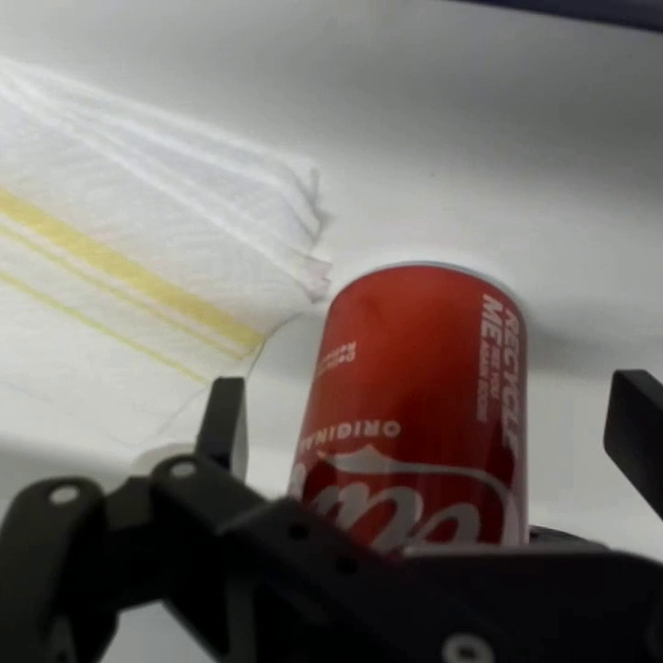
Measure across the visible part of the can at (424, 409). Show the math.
Real span ≈ 5.4 cm
Edge pixels: (306, 409), (526, 409)
Span in pixels = 526 - 306 = 220 px
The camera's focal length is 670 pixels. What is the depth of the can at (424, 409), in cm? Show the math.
Depth = focal length * real span / span in pixels = 670 * 5.4 / 220 = 16.4 cm
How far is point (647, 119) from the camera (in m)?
0.134
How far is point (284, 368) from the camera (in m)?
0.229
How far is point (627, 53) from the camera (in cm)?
12.5
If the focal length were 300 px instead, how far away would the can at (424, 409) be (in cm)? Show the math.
Depth = focal length * real span / span in pixels = 300 * 5.4 / 220 = 7.4 cm
